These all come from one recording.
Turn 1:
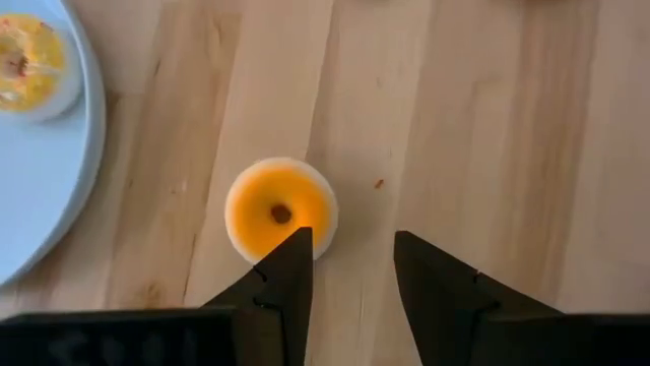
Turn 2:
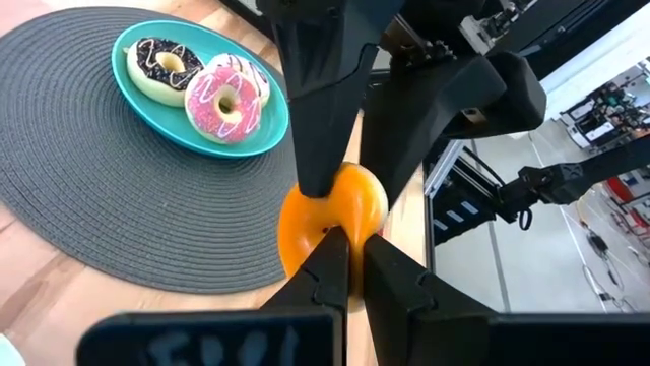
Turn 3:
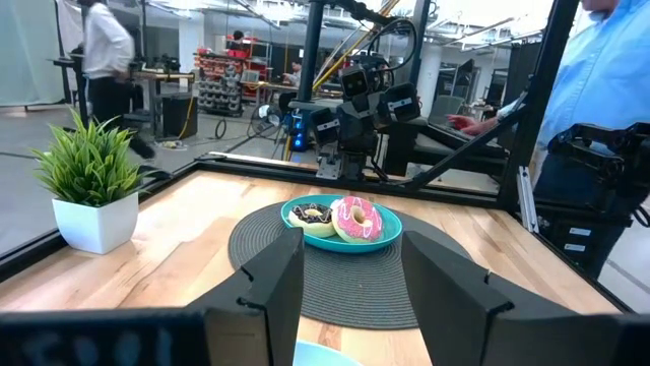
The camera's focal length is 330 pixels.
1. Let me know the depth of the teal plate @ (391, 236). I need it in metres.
0.49m or so.
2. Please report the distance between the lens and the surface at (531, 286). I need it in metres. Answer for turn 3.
Estimated at 0.44m.
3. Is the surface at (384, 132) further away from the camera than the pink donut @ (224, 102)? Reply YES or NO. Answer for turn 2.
NO
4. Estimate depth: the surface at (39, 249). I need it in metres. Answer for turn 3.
Its depth is about 0.37m.
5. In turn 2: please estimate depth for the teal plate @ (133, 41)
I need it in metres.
I'd say 0.36m.
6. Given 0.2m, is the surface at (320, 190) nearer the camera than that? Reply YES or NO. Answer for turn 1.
YES
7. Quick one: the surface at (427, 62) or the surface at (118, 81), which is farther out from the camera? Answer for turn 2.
I think the surface at (118, 81).
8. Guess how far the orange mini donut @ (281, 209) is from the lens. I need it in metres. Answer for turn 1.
Maybe 0.15m.
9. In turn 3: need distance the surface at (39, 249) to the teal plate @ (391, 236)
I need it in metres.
0.44m or so.
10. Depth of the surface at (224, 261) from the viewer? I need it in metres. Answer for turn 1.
Looks like 0.17m.
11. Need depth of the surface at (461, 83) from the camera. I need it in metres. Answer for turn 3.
Around 4.00m.
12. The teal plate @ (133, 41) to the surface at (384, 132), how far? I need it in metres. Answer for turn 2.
Around 0.35m.
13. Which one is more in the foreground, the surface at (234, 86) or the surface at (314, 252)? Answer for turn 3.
The surface at (314, 252) is the nearer one.
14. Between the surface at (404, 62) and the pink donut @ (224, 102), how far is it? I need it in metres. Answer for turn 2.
I get 0.26m.
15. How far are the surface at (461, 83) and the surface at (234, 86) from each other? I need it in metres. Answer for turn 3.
Close to 2.91m.
